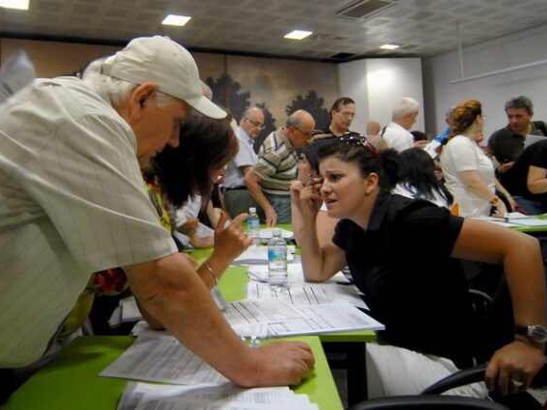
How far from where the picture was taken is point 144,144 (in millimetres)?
1095

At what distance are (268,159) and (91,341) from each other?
99.4 inches

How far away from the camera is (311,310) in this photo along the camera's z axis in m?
1.40

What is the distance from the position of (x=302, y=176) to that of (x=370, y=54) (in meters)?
6.63

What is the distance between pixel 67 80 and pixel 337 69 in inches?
333

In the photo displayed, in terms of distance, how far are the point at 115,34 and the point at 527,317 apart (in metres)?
6.67

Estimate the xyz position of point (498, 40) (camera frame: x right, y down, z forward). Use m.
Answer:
(3.77, -2.75, 8.01)

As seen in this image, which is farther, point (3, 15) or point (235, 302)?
point (3, 15)

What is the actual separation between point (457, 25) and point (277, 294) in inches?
271

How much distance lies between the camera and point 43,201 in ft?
2.38

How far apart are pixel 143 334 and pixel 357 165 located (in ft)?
3.20

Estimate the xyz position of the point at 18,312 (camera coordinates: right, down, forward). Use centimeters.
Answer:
(-41, 17, 77)

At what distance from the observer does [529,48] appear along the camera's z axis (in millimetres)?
7626

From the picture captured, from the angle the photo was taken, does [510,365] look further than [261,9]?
No

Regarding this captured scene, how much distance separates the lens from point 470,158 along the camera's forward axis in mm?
3293

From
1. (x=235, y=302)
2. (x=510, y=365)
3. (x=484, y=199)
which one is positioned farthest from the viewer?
(x=484, y=199)

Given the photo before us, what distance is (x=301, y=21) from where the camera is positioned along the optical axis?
6.52m

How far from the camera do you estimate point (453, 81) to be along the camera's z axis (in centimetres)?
852

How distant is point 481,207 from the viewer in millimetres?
3426

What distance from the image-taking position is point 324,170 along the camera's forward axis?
1832mm

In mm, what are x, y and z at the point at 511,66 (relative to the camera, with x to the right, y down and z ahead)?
(3922, -2274, 7864)

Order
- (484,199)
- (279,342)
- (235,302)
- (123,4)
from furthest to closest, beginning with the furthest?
(123,4)
(484,199)
(235,302)
(279,342)

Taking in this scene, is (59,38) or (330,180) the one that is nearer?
(330,180)
